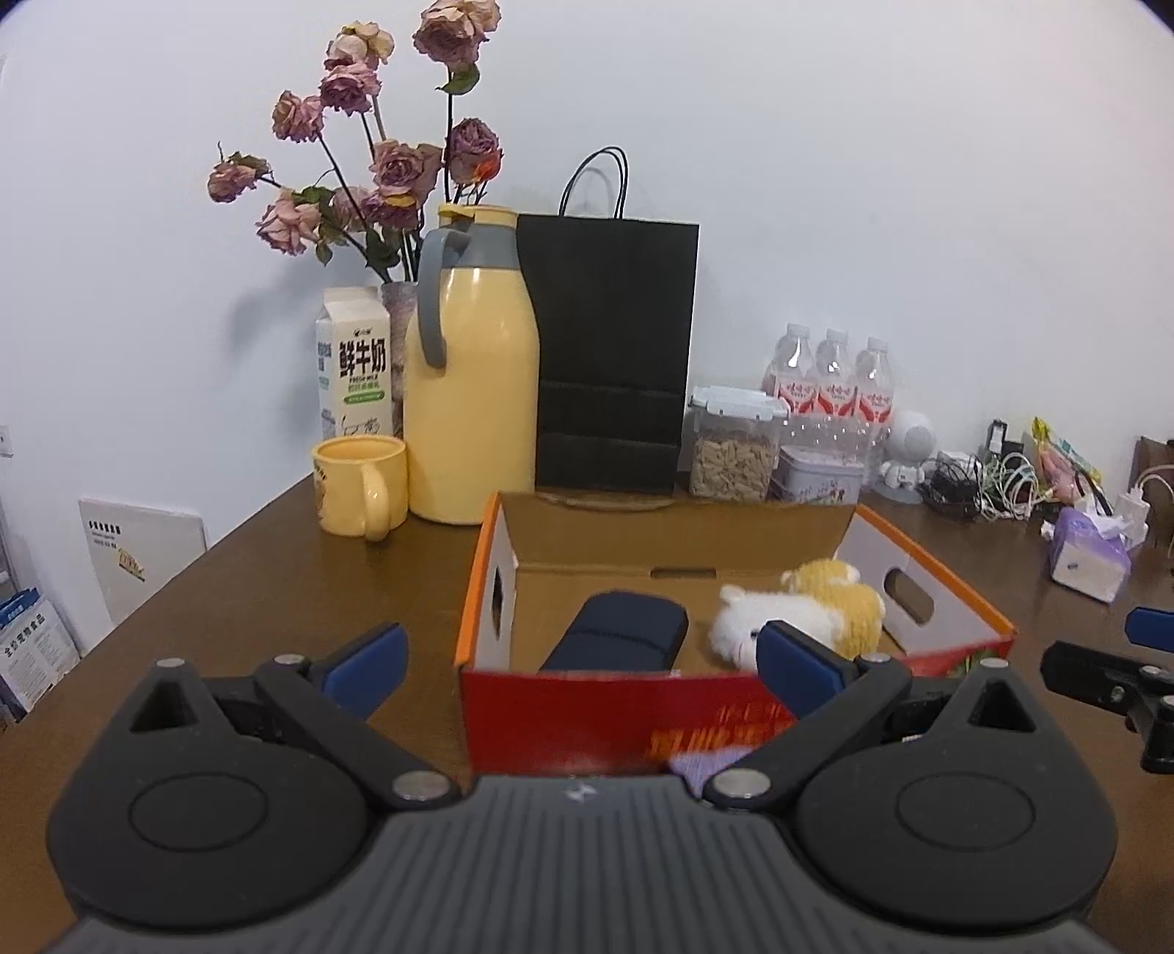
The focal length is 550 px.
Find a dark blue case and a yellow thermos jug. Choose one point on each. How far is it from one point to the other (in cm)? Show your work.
Dark blue case: pixel (625, 627), depth ~ 33.6 cm
Yellow thermos jug: pixel (468, 381), depth ~ 49.2 cm
Gap in the image plane ~ 22.8 cm
Depth gap = 49.2 - 33.6 = 15.6 cm
Total distance = sqrt(gap in the image plane**2 + depth gap**2) = sqrt(22.8**2 + 15.6**2) = 27.6 cm
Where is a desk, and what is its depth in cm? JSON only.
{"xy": [243, 585], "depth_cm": 38.7}
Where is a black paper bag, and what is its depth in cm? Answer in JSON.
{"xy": [613, 352], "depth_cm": 62.2}
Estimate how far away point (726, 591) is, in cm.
34.8
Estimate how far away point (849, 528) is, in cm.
46.4
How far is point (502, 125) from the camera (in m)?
0.622
